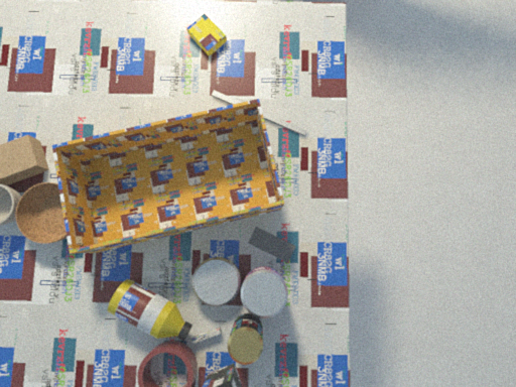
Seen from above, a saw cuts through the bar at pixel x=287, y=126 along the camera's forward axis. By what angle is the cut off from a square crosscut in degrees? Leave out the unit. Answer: 24
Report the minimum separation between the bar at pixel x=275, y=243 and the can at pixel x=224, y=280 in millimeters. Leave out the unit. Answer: 44
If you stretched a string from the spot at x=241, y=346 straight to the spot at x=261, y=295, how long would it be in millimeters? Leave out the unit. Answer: 79
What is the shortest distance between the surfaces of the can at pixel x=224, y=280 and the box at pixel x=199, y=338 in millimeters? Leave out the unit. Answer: 39
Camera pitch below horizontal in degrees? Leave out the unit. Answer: 82
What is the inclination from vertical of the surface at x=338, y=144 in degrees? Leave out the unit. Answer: 90
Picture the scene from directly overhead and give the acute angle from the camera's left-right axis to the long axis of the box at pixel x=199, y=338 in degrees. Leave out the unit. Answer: 20
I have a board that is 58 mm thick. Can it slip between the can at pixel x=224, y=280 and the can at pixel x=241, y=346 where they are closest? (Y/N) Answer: N
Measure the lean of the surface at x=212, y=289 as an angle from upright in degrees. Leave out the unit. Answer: 90
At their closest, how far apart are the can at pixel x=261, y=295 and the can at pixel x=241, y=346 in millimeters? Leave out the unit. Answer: 14
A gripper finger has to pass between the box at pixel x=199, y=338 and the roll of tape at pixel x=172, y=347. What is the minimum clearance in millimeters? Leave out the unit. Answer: 13
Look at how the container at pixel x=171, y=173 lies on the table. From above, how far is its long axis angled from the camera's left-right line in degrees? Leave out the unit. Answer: 13
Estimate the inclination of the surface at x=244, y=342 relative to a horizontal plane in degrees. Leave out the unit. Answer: 0
